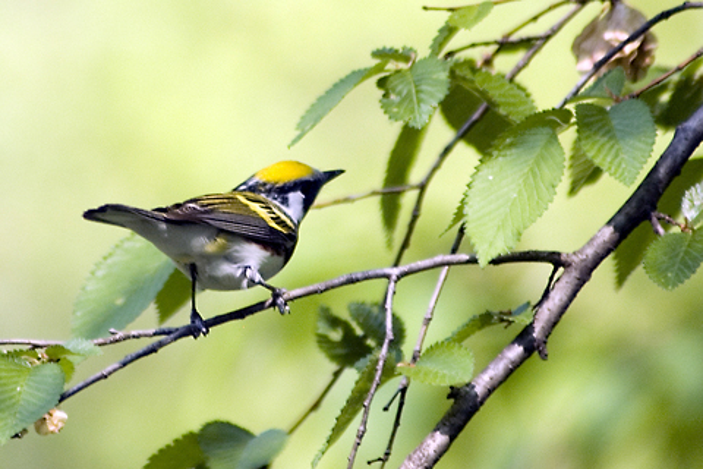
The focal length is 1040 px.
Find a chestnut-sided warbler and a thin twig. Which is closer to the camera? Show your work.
Chestnut-sided warbler: at (230, 229), depth ≈ 51.8 cm
Thin twig: at (311, 290), depth ≈ 42.1 cm
Comparison: 42.1 < 51.8
Closer to the camera: thin twig
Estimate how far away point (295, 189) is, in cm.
62.6
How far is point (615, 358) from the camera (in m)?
0.535
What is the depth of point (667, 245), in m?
0.374
